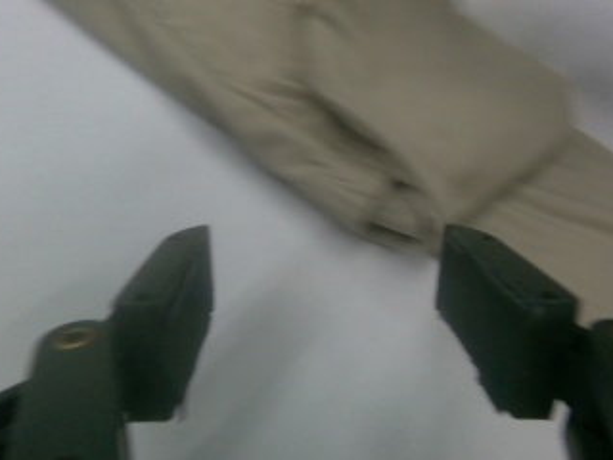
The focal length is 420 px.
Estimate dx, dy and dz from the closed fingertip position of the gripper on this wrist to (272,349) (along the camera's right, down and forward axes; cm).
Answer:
(-1.5, 3.1, 1.7)

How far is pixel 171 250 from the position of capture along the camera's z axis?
85 mm

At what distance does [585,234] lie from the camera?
7.03 inches

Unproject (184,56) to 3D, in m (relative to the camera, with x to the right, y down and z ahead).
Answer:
(-0.055, -0.078, 0.182)

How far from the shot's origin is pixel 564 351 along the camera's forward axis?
7.1 cm

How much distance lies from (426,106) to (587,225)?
0.085m

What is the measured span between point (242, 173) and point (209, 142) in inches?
0.81

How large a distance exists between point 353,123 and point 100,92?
0.110m

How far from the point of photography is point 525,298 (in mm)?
72

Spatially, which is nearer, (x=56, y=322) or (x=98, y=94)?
(x=56, y=322)

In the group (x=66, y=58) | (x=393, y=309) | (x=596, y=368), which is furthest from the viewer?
(x=66, y=58)

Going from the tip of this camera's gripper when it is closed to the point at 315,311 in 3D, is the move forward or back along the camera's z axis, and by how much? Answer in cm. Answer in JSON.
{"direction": "forward", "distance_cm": 2.7}

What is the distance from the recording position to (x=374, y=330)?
0.458 ft

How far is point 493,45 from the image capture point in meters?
0.219

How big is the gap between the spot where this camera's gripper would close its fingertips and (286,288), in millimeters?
34

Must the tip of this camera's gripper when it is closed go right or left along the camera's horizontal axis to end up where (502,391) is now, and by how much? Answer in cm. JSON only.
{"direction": "right", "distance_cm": 3.1}

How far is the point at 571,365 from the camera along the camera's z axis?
0.232 ft

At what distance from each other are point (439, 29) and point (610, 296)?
148 millimetres

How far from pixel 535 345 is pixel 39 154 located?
0.556 feet

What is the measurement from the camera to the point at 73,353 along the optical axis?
6.0cm

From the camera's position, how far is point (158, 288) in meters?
0.070

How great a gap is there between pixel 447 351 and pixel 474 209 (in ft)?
0.199

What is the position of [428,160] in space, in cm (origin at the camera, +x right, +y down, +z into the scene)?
(5.0, -2.9, 17.3)

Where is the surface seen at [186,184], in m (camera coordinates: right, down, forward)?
(-0.046, -0.017, 0.157)

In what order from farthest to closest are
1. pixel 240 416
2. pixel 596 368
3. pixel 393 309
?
pixel 393 309 > pixel 240 416 > pixel 596 368

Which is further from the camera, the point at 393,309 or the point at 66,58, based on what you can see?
the point at 66,58
